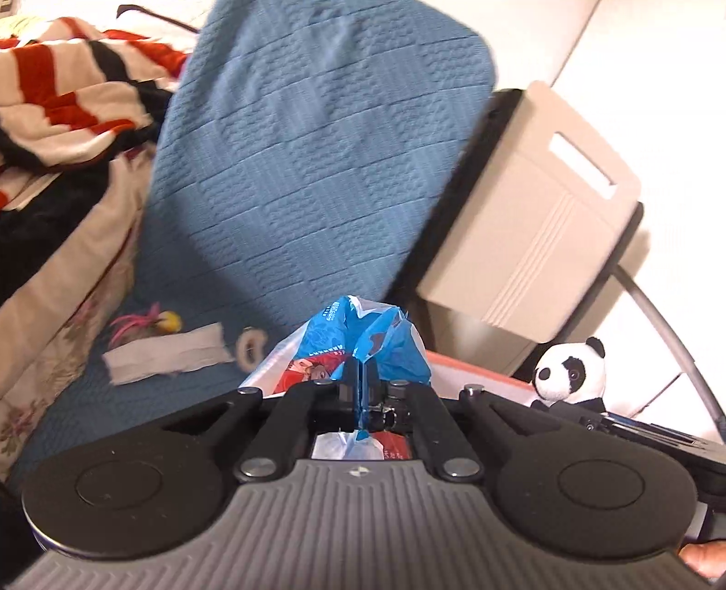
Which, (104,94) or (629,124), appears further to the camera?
(629,124)

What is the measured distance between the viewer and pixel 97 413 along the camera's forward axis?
0.299 m

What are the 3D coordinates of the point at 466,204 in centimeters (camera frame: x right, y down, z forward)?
(13.1, -11.5, 41.5)

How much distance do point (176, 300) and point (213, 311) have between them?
6.2 centimetres

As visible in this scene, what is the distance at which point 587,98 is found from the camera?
0.808 m

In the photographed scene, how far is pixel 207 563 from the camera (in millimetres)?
35

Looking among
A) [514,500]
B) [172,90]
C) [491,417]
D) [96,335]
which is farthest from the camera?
[172,90]

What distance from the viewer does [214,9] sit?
0.877 feet

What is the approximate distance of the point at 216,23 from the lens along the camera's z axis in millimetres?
278

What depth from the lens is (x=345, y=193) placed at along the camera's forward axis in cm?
40.4

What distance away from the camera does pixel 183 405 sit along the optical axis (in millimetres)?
376

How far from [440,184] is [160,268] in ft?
1.306

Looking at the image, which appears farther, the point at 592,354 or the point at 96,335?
the point at 96,335

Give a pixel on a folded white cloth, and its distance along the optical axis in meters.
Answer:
(169, 358), 0.396 meters

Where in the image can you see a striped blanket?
(64, 103)

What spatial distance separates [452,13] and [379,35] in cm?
97.0

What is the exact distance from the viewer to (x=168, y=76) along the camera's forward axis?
0.577 m

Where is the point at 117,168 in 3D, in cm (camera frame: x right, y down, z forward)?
(-33.0, -16.7, 35.4)

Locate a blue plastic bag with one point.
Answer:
(357, 337)

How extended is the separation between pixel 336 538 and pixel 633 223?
630 mm

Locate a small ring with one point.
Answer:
[252, 344]
